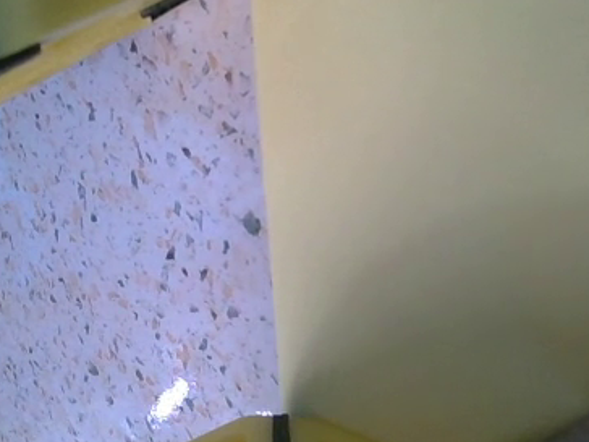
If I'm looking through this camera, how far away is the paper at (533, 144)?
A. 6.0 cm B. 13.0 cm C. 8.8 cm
A
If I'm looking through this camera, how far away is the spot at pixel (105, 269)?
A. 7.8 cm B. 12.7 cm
B
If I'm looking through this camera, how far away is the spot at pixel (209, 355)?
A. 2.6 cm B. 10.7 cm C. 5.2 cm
B
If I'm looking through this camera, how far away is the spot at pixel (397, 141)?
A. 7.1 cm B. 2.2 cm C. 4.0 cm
A
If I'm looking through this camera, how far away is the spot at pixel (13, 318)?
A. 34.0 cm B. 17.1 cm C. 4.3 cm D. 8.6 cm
B
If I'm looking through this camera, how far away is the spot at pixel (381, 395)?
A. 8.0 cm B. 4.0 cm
A
